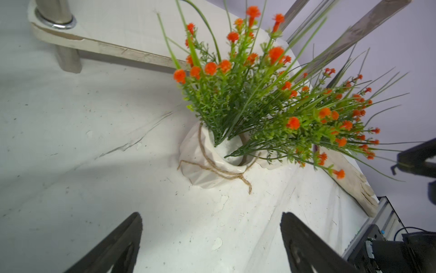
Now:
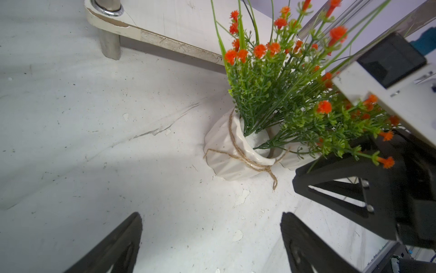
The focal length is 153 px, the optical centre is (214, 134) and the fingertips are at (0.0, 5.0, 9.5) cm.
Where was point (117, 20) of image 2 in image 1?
[68, 33]
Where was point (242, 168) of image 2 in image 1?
[215, 177]
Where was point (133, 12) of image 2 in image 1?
[88, 23]
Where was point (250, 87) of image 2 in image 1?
[210, 101]
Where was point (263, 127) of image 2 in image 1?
[235, 134]
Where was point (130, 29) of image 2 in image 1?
[85, 41]
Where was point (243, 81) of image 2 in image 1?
[202, 96]
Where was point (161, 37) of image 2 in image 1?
[122, 48]
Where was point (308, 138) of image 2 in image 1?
[274, 146]
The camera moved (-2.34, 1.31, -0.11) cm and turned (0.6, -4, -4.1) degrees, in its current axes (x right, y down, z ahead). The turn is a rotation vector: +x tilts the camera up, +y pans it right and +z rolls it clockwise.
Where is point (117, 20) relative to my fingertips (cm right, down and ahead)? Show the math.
In image 1: (68, 33)
Lens distortion: small
With the camera's turn undone = (68, 33) rotated by (-0.6, 4, 4.1) degrees = (95, 32)
Shift in x = 95 - 117 = -22 px
Pixels from centre = 95 - 214 = -119 px
Depth = (focal length * move right - pixels from centre * move ahead) / shift = (153 * (-2.34) - (-119) * (-0.11)) / (-22) = (-358.02 - 13.09) / (-22) = -371.11 / (-22) = 16.9 cm
Right of the camera ≈ -10.8 cm
Down from the camera ≈ -11.8 cm
Offset = (right, down, depth) - fingertips = (-10.8, -11.8, 16.9) - (0.0, 5.0, 9.5) = (-10.8, -16.8, 7.4) cm
If I closed now, would that point be between the fingertips? no
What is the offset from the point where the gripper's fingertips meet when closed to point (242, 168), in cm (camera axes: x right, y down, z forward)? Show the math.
In image 1: (215, 177)
Lens distortion: small
With the camera's turn undone = (215, 177) rotated by (-0.6, 4, 4.1) degrees = (223, 179)
Shift in x = 223 - 242 = -19 px
Pixels from centre = 223 - 214 = 9 px
Depth = (focal length * move right - pixels from centre * move ahead) / shift = (153 * (-2.34) - 9 * (-0.11)) / (-19) = (-358.02 - (-0.99)) / (-19) = -357.03 / (-19) = 18.8 cm
Right of the camera ≈ 3.4 cm
Down from the camera ≈ 3.9 cm
Offset = (right, down, depth) - fingertips = (3.4, 3.9, 18.8) - (0.0, 5.0, 9.5) = (3.4, -1.1, 9.3) cm
If I closed now, would that point be between the fingertips? no
